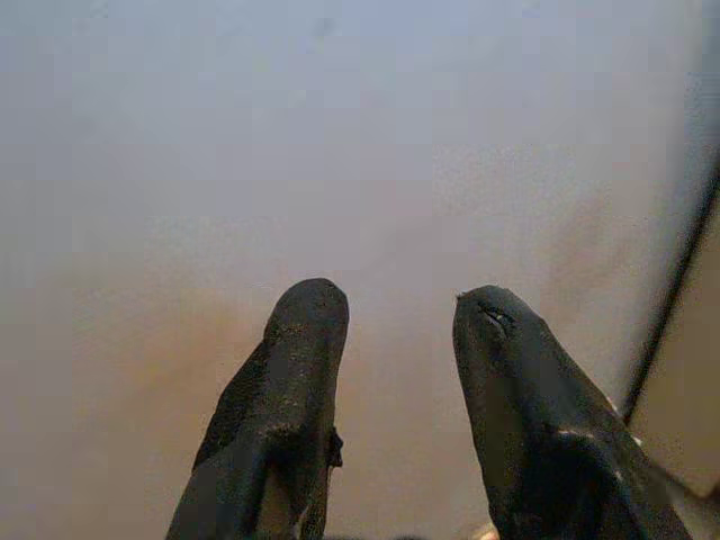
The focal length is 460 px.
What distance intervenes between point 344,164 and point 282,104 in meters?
0.05

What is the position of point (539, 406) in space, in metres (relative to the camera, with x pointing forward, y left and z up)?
(0.062, -0.024, -0.019)

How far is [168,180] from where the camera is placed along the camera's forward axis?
18.3 cm

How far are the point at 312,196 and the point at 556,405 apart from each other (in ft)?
0.59

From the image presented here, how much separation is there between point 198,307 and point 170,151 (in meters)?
0.08

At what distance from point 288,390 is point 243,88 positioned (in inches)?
6.00

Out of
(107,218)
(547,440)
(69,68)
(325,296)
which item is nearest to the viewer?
(547,440)

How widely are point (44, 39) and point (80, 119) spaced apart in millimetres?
25

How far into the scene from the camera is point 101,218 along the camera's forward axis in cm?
17.7

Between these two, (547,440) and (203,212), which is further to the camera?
(203,212)

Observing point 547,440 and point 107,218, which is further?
point 107,218

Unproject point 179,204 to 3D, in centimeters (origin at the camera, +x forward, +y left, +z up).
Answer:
(19.1, 7.7, 2.7)

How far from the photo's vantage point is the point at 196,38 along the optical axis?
164 mm

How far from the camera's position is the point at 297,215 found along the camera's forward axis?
226 mm

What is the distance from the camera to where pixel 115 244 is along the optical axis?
0.605 ft

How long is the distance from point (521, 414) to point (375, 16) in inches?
7.35

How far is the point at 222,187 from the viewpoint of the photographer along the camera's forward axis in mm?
197

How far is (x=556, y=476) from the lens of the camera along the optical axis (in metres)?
0.06

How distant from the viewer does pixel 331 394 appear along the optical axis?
7.2 centimetres

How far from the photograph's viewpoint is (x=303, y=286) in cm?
9.4

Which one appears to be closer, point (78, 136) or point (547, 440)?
point (547, 440)

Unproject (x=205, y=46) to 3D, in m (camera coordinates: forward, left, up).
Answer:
(0.167, 0.058, 0.081)

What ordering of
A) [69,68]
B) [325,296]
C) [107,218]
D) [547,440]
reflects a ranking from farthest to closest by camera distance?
[107,218] > [69,68] > [325,296] > [547,440]
